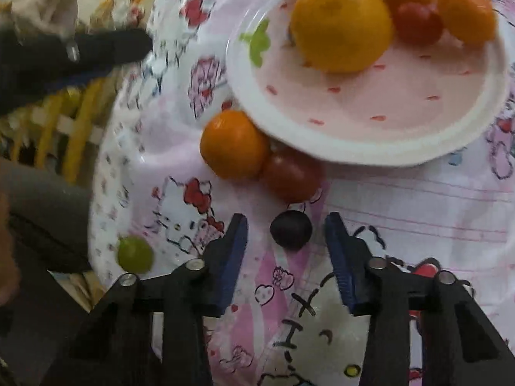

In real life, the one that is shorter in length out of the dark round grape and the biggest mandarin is the dark round grape.
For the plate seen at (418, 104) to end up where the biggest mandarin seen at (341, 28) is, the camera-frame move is 2.0 inches left, 1.4 inches up and 0.7 inches back.
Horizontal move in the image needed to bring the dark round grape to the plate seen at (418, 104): right.
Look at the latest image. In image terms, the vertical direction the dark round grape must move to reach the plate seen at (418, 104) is up.
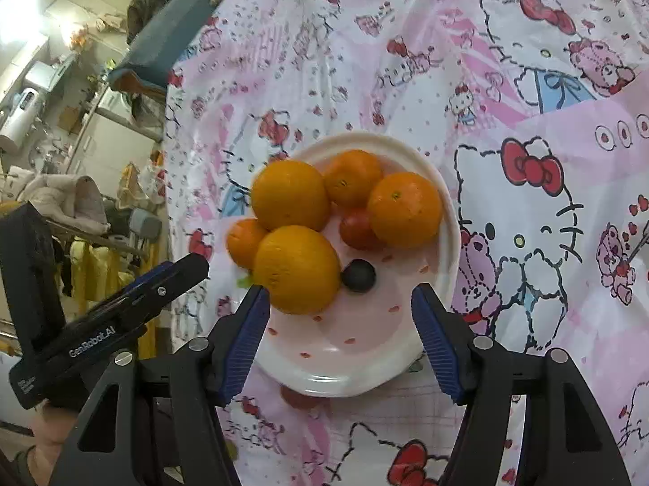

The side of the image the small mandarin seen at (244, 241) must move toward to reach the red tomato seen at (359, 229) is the right.
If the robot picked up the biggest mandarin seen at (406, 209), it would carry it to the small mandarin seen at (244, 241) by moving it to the left in the frame.
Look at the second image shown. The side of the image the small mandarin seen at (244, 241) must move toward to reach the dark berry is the right.
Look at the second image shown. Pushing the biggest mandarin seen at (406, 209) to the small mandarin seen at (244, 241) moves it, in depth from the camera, farther
